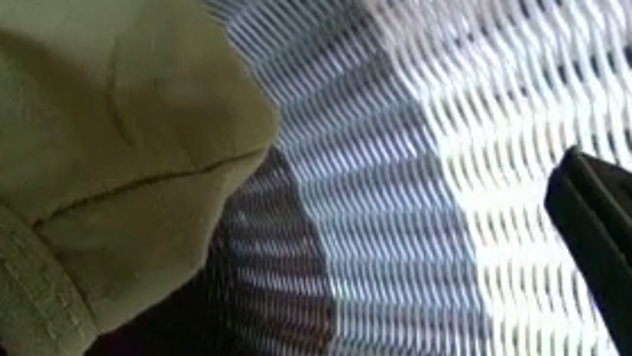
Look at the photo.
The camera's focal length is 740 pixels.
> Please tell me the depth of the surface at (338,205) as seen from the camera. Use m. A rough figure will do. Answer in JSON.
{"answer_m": 0.54}
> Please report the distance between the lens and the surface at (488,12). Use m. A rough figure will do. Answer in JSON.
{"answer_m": 0.39}
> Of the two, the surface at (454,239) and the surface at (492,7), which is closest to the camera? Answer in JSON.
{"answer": "surface at (492,7)"}
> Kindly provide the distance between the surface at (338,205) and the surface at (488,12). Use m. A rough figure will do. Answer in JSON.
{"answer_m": 0.20}
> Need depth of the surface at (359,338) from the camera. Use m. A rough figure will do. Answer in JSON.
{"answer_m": 0.55}
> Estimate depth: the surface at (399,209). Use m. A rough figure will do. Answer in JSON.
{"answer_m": 0.49}
